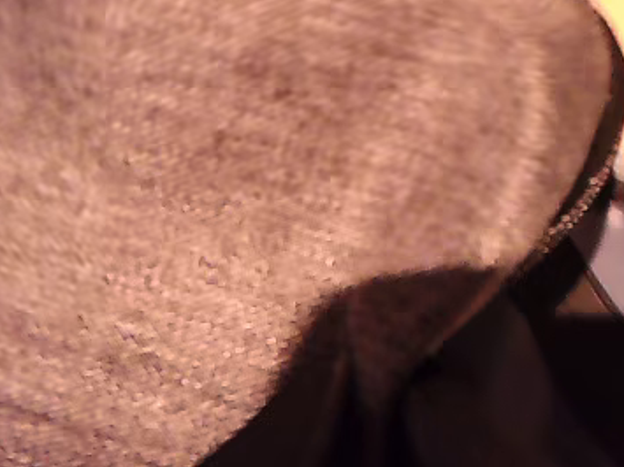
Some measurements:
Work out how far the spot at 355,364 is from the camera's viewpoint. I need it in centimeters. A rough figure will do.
Approximately 12 centimeters.

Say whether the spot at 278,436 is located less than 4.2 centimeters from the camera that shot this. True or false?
False

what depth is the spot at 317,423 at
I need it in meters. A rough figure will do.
It's about 0.10 meters away.

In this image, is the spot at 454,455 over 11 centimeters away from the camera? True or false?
False

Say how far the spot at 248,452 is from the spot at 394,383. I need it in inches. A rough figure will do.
Just about 1 inch.

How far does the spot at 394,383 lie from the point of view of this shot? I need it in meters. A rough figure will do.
0.11 meters or so.

